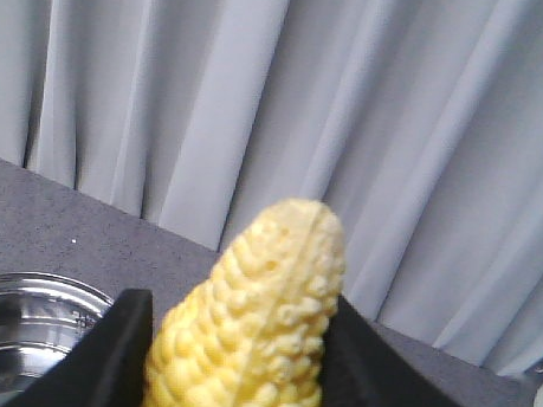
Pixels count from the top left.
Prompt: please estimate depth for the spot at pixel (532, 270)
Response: About 75.7 centimeters.

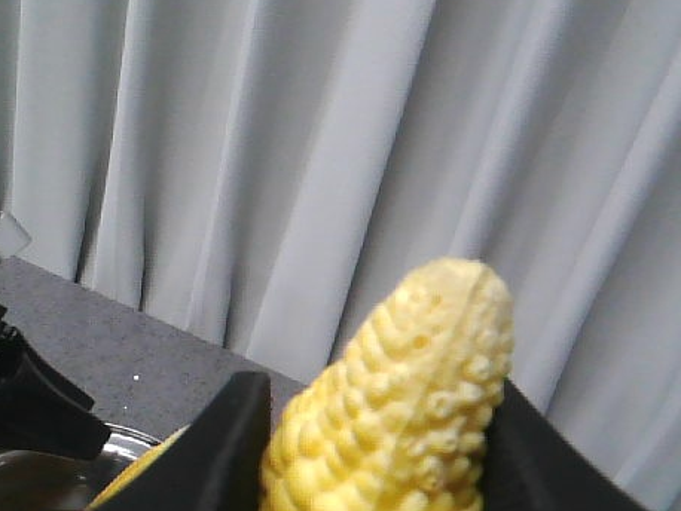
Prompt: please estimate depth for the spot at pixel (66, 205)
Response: About 90.7 centimeters.

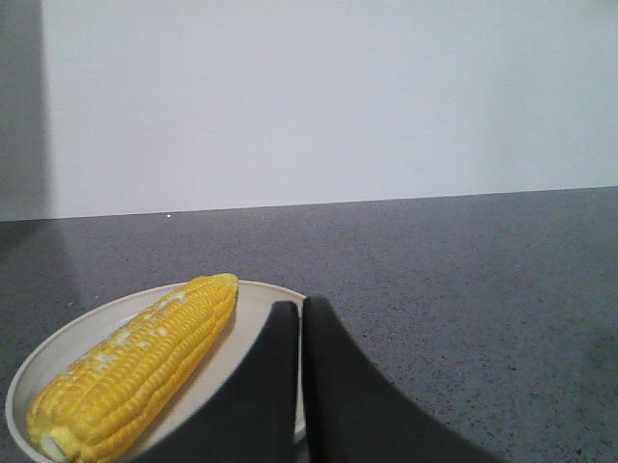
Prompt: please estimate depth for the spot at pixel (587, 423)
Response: About 26.5 centimeters.

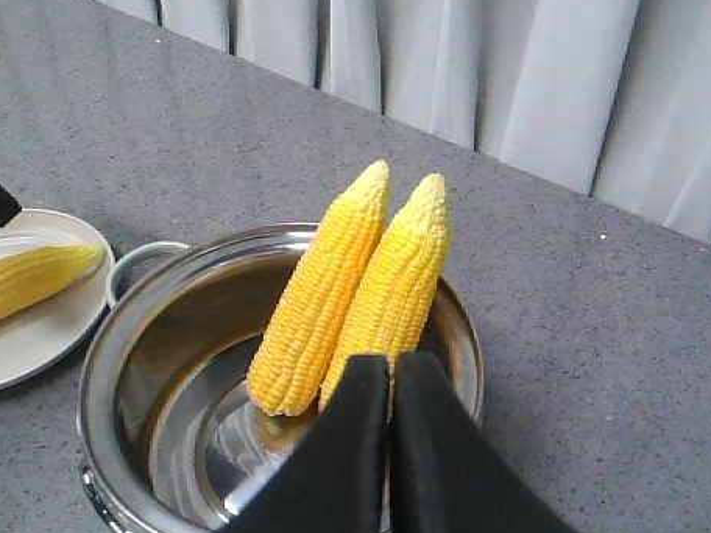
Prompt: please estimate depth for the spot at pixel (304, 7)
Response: About 83.4 centimeters.

